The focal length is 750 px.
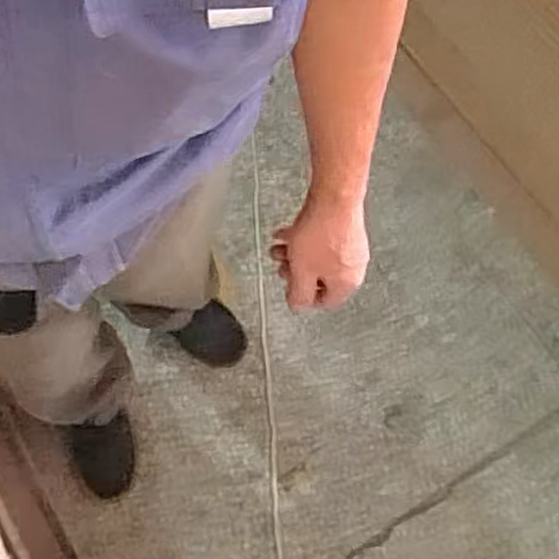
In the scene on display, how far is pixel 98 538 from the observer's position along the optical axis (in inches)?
51.20

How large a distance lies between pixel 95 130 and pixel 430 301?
3.962 feet

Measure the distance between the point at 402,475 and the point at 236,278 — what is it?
459 millimetres

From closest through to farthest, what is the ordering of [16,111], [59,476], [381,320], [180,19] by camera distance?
1. [180,19]
2. [16,111]
3. [59,476]
4. [381,320]

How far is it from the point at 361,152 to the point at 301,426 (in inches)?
34.66

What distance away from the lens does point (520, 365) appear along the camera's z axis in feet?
4.75

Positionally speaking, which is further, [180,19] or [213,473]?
[213,473]

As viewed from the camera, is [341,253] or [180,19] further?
[341,253]

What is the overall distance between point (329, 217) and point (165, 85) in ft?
1.04

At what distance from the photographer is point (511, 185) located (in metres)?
1.55

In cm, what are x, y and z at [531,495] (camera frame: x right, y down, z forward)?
(43.3, 36.6, 137.2)

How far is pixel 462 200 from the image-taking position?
1.56 meters

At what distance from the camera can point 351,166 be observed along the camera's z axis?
22.64 inches

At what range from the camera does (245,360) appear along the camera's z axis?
1414mm

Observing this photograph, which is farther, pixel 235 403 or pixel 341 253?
pixel 235 403

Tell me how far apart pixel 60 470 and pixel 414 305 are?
2.330 feet

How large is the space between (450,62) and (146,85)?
1.31 metres

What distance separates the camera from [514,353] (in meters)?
1.46

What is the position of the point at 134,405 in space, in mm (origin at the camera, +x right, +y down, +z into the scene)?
(-263, 225, 1379)

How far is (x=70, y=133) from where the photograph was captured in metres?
0.34

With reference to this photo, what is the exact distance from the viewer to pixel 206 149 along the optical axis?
17.29 inches

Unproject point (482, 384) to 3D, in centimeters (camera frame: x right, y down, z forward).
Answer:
(37.2, 18.8, 143.0)

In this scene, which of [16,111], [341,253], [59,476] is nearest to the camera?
[16,111]
